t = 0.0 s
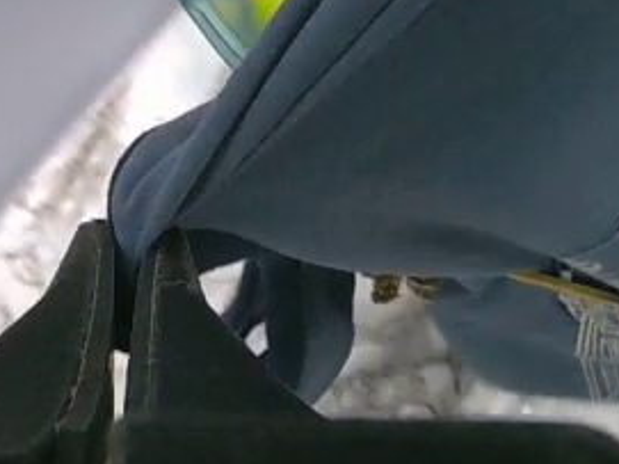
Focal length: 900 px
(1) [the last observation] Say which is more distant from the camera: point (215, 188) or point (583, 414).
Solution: point (583, 414)
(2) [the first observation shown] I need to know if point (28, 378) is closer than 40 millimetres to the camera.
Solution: nope
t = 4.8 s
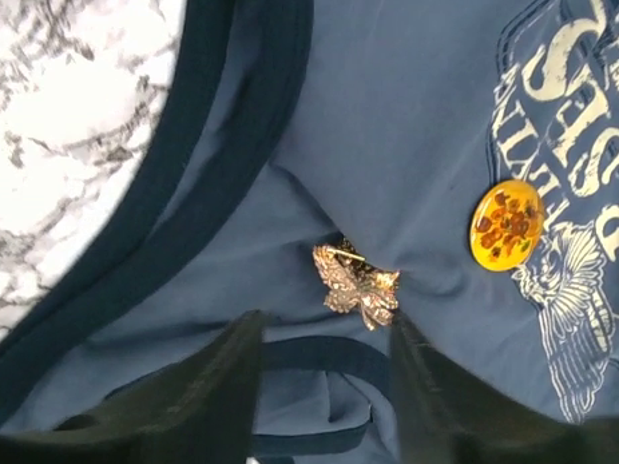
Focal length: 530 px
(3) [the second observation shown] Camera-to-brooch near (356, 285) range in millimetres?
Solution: around 203 millimetres
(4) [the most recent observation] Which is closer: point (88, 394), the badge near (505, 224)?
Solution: point (88, 394)
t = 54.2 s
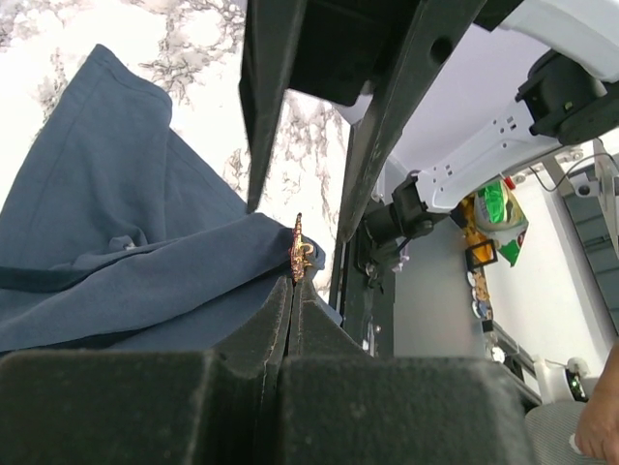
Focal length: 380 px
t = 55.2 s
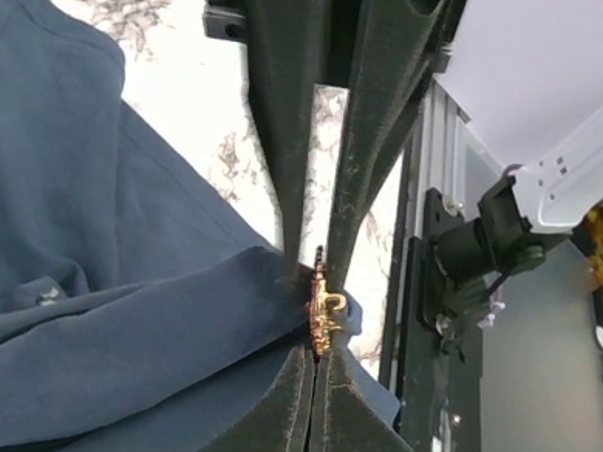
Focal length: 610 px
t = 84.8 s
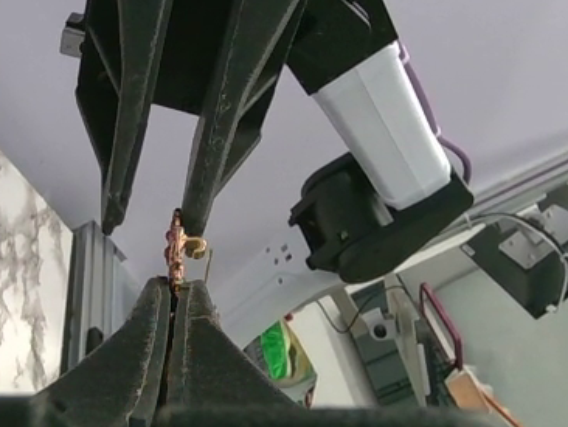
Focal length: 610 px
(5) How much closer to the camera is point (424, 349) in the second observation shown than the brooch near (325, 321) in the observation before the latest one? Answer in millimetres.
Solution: 42 millimetres
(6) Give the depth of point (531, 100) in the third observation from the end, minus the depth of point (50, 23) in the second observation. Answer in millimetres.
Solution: 246 millimetres
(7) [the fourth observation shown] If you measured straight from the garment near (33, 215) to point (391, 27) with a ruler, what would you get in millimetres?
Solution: around 282 millimetres
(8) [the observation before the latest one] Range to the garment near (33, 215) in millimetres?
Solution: around 359 millimetres
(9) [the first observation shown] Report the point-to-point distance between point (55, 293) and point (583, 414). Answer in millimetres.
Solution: around 464 millimetres
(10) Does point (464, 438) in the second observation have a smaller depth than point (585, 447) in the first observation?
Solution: nope
